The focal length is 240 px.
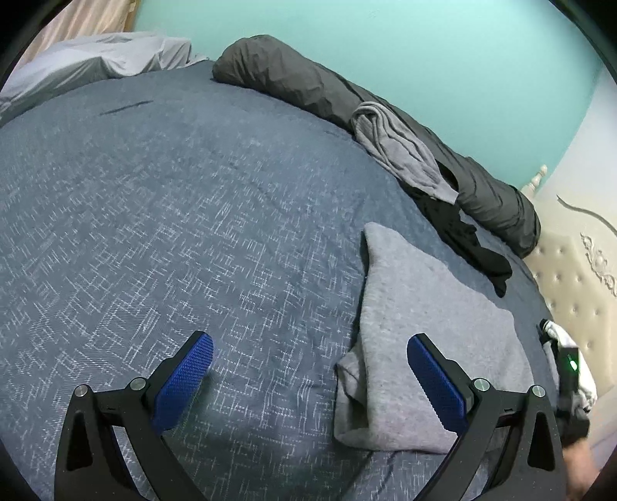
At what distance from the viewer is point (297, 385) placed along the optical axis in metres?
0.166

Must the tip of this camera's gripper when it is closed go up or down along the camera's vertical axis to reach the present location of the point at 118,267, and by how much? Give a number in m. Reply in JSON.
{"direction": "up", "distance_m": 0.030}

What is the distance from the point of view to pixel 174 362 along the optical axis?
76 millimetres

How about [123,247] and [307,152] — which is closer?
[123,247]

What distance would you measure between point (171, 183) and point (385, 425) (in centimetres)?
32.4

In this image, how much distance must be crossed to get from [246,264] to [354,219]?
0.683 ft

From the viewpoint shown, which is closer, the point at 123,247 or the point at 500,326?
the point at 123,247

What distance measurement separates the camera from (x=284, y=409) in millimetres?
147

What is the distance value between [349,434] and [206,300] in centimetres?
15.6

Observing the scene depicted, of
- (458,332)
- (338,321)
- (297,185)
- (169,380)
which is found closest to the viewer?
(169,380)

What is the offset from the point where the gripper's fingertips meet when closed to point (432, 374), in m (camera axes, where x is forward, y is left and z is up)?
(-0.050, -0.051, -0.012)

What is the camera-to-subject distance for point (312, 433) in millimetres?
141

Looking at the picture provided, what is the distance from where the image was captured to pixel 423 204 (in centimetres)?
58.8

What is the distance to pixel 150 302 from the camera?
147 millimetres

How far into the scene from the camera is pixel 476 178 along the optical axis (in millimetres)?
839

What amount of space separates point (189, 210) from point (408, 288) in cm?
26.5

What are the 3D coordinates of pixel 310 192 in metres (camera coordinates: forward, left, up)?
(0.356, -0.002, 0.106)

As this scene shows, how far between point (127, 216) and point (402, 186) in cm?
67.0

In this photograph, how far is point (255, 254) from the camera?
0.745ft

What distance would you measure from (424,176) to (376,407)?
2.355ft

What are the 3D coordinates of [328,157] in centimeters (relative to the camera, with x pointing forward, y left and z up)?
(50.0, -4.4, 23.5)

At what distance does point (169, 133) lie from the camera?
0.986 feet

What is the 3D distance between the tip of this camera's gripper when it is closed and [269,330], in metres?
0.067

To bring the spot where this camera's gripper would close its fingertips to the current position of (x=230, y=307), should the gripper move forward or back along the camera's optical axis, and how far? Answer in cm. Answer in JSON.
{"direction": "forward", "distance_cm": 5.1}

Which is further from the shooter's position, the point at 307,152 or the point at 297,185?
the point at 307,152

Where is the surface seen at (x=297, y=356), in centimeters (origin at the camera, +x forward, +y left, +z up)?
(18.2, 1.0, -7.7)

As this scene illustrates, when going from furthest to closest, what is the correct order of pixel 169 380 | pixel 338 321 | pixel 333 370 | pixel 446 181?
1. pixel 446 181
2. pixel 338 321
3. pixel 333 370
4. pixel 169 380
